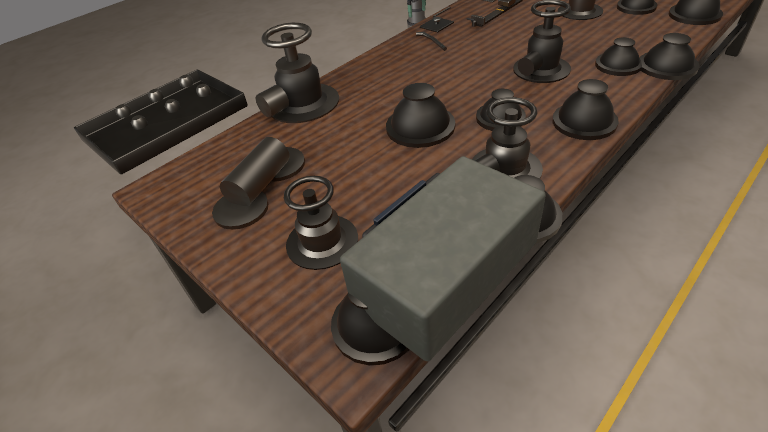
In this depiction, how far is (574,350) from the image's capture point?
7.338 ft

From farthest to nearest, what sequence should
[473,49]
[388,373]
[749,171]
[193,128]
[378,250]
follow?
[749,171]
[473,49]
[193,128]
[388,373]
[378,250]

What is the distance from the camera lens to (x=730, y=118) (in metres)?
3.397

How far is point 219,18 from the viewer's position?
19.077 ft

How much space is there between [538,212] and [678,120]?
9.153 feet

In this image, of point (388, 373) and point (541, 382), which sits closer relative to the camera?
point (388, 373)

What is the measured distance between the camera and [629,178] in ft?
10.005

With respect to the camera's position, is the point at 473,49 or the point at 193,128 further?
the point at 473,49

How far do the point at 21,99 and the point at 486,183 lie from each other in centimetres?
530.3

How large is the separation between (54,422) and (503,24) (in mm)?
3247

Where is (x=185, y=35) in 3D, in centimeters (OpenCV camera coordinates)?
(-234.0, -212.8, 552.6)

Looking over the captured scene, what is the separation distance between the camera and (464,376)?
7.208ft

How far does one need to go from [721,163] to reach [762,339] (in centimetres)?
134.9

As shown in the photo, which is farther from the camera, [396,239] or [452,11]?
[452,11]

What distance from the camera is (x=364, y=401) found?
1.284 m

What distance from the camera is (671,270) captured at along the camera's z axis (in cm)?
250.8

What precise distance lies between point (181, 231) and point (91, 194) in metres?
2.154

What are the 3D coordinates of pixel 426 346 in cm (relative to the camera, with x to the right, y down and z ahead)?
(10.6, 32.5, 116.8)

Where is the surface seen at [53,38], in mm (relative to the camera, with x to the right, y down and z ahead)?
(-4143, -2225, 5875)

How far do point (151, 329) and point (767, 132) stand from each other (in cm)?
416.2

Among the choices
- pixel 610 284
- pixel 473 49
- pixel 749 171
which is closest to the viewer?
pixel 610 284

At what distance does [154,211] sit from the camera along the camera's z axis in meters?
1.949

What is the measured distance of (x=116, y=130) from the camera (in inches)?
95.49
